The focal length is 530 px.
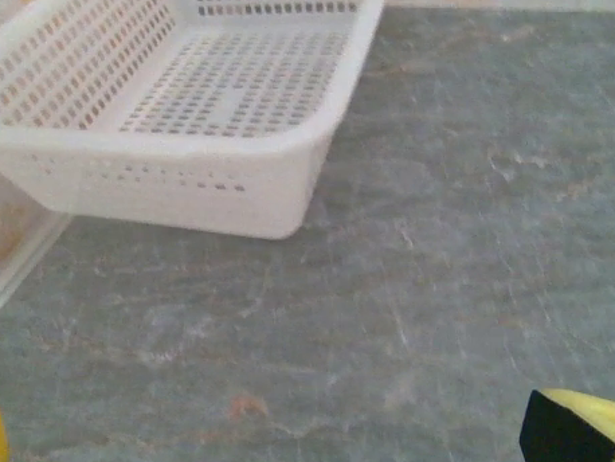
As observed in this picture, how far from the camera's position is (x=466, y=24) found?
49.1 cm

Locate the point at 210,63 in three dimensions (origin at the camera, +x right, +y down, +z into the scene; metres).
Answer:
(-0.091, -0.157, 0.486)

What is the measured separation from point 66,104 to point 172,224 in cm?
15.4

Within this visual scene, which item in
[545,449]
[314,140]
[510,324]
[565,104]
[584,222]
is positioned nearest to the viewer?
[545,449]

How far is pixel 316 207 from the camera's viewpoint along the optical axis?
1.140ft

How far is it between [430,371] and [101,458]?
0.540 ft

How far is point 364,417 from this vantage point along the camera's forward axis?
252 millimetres

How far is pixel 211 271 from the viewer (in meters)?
0.32

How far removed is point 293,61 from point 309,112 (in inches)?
3.35

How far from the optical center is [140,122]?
430mm

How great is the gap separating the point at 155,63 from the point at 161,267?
256 mm

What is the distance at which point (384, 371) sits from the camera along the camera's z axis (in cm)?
26.7

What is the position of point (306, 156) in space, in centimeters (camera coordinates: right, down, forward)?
(-0.1, -3.5, 25.1)

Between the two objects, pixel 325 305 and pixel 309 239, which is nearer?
pixel 325 305

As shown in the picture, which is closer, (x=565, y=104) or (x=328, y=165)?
(x=328, y=165)

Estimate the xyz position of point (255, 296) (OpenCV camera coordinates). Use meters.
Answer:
(-0.030, 0.037, 0.303)

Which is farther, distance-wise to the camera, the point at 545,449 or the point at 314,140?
the point at 314,140

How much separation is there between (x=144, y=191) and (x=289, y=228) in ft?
0.29

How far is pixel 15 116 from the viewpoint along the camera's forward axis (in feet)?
1.16

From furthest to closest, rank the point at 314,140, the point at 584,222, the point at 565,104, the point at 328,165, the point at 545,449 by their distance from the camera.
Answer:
the point at 565,104 → the point at 328,165 → the point at 584,222 → the point at 314,140 → the point at 545,449

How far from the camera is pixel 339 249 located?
0.32 meters

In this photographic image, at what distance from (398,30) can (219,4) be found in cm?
18.1

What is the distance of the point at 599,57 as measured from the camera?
17.18 inches
